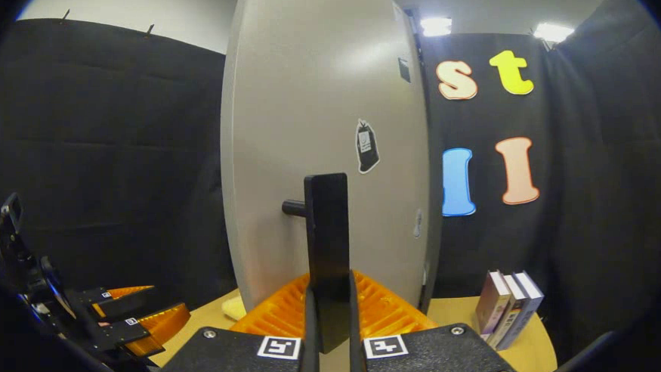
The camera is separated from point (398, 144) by 11.1 in.
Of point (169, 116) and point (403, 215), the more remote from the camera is point (169, 116).
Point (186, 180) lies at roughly 40.2 in from the camera.
